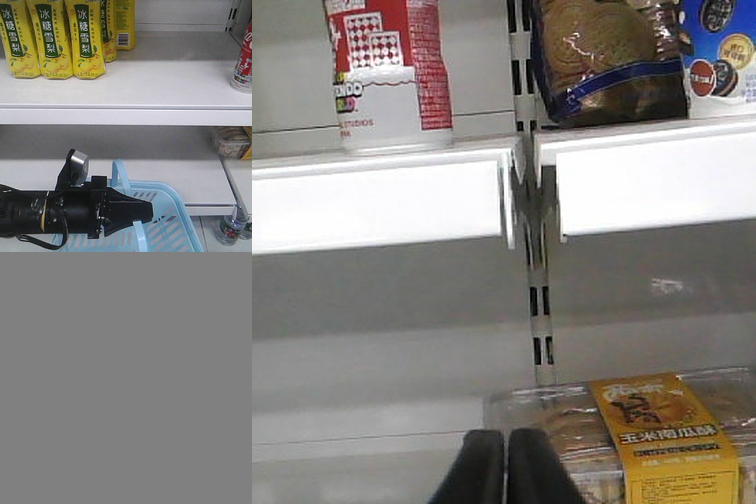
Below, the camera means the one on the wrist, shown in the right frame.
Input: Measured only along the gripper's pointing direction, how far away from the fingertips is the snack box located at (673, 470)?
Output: 260 mm
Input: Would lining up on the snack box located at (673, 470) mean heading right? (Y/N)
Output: Y
